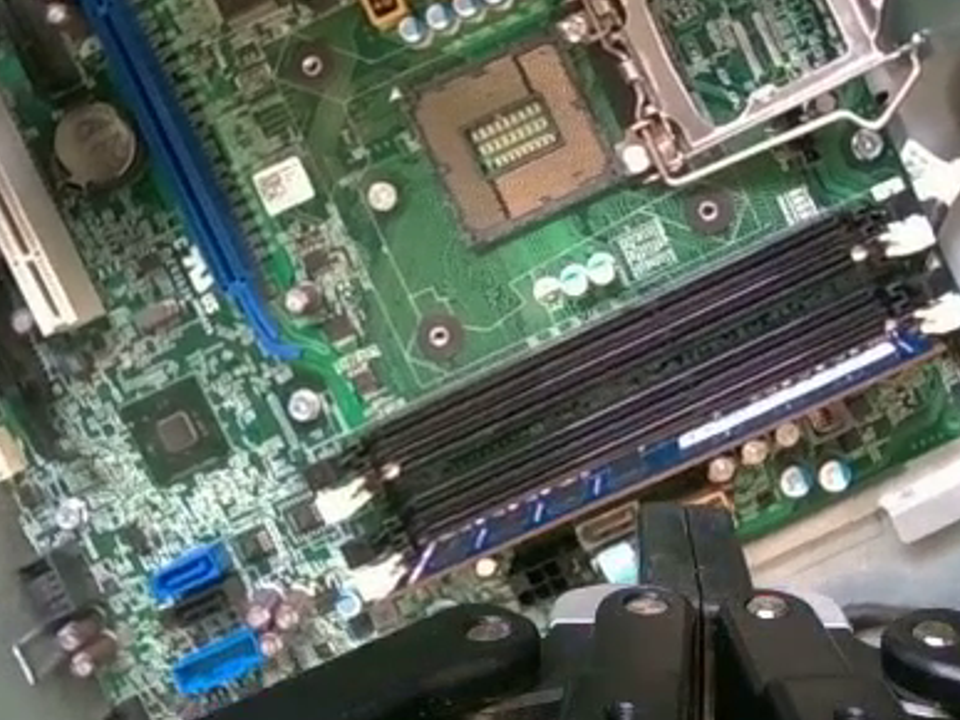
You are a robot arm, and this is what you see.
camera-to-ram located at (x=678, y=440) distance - 22.5 cm
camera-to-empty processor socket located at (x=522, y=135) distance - 24.5 cm
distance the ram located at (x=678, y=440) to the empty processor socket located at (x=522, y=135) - 8.4 cm
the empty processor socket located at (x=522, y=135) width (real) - 4.0 cm
